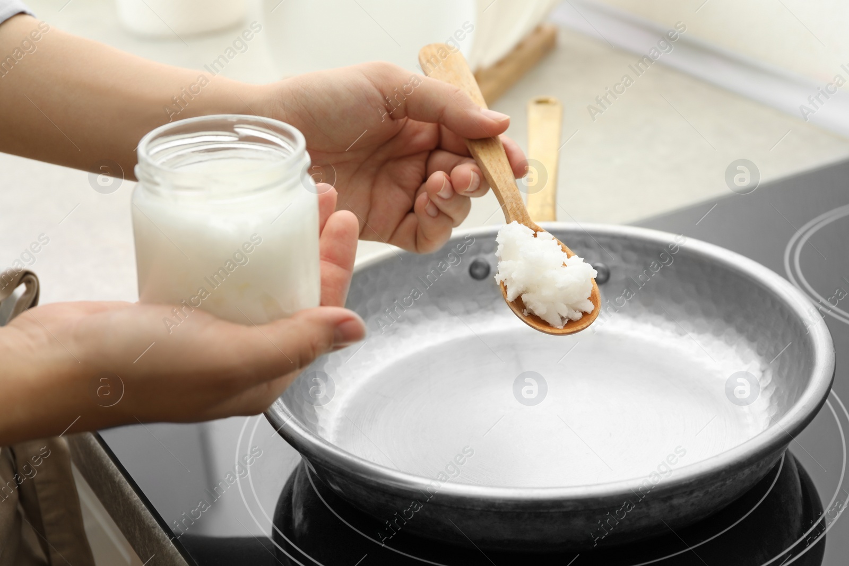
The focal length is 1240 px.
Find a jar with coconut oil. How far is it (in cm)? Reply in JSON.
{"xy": [227, 220], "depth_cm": 43.0}
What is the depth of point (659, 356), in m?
0.59
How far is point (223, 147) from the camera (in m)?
0.47
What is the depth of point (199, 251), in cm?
43.2
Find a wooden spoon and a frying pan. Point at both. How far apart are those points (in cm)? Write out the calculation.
Wooden spoon: at (497, 175), depth ≈ 59.2 cm
Frying pan: at (559, 400), depth ≈ 56.0 cm
Offset across the image ≈ 10.7 cm
Depth offset = 59.2 - 56.0 = 3.2 cm
Total distance = sqrt(offset across the image^2 + depth offset^2) = sqrt(10.7^2 + 3.2^2) = 11.2 cm
